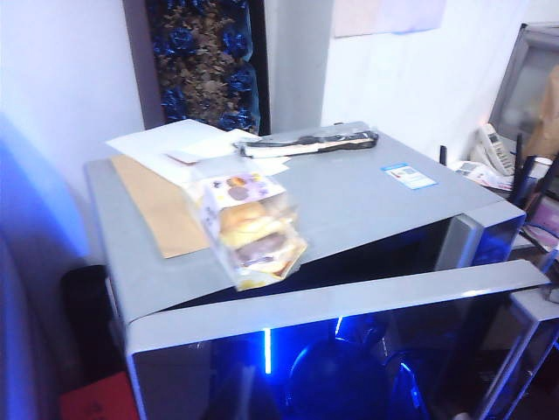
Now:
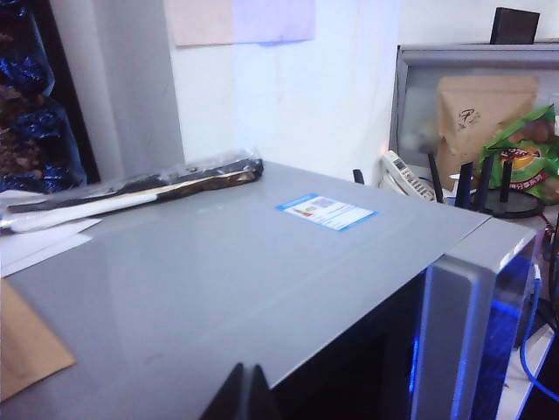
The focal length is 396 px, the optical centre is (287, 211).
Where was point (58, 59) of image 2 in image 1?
[258, 38]
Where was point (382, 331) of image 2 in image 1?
[419, 239]
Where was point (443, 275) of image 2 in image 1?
[459, 222]
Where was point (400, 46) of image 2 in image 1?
[526, 25]
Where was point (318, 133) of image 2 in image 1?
[425, 103]
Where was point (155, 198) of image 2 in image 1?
[316, 150]
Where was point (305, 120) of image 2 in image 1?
[416, 92]
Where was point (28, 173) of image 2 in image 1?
[231, 112]
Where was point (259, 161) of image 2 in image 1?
[377, 135]
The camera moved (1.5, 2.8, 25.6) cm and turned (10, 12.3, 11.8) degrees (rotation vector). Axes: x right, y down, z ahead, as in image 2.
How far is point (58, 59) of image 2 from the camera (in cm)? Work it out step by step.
Match in image 1: (258, 38)
Lens distortion: small
With the camera's turn undone = (258, 38) rotated by (-10, -12.3, -11.8) degrees = (146, 127)
Parallax in x = 146 - 58 = 88 px
Pixels from centre = 146 - 287 = -141 px
Depth = (focal length * move right - pixels from centre * move ahead) / parallax = (396 * 1.5 - (-141) * 25.6) / 88 = (594 - (-3609.6)) / 88 = 4203.6 / 88 = 47.8 cm
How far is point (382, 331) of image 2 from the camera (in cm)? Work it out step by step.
Match in image 1: (419, 239)
Lens distortion: small
With the camera's turn undone = (419, 239) rotated by (-10, -12.3, -11.8) degrees = (342, 288)
Parallax in y = 288 - 331 = -43 px
Pixels from centre = 288 - 211 = 77 px
Depth = (focal length * move down - pixels from centre * move ahead) / parallax = (396 * 2.8 - 77 * 25.6) / (-43) = (1108.8 - 1971.2) / (-43) = -862.4 / (-43) = 20.1 cm
